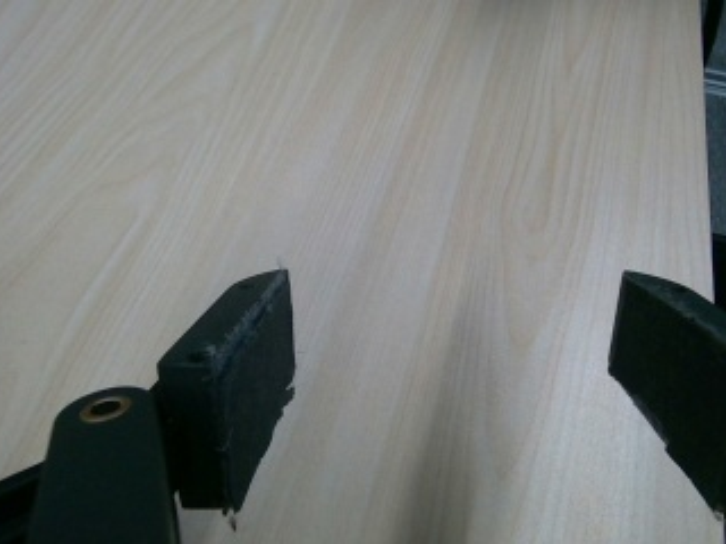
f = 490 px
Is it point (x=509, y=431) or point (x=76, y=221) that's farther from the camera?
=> point (x=76, y=221)
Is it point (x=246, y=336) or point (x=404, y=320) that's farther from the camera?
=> point (x=404, y=320)
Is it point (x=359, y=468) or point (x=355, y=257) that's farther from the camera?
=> point (x=355, y=257)
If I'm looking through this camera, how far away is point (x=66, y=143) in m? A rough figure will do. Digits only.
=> 0.23
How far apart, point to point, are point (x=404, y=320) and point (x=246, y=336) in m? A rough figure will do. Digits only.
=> 0.11
